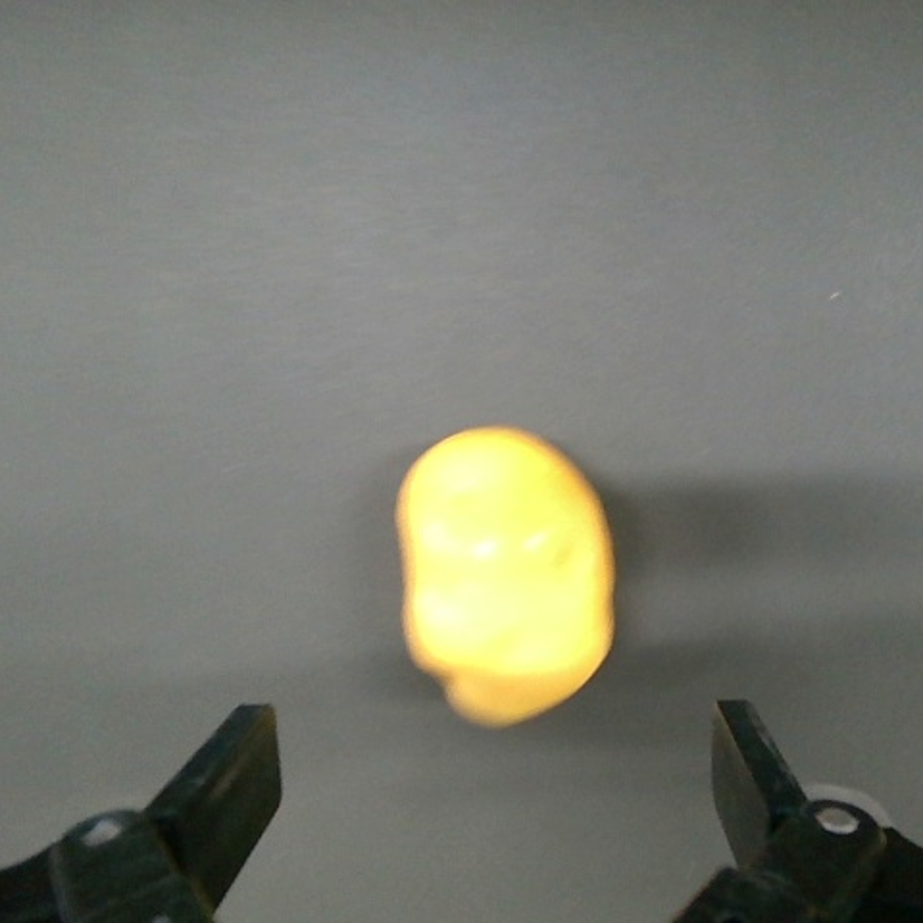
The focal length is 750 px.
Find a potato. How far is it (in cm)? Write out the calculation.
Pixel: (506, 575)
Edges: (499, 428), (515, 722)
Span in the image = √((515 - 499)² + (722 - 428)²) = 294 px
Actual span ≈ 9.3 cm
Distance = focal length · actual span / span in the image = 750 · 9.3 / 294 = 23.7 cm
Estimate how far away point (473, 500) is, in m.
0.223
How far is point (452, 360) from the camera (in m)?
0.262
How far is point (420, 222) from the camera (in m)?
0.256
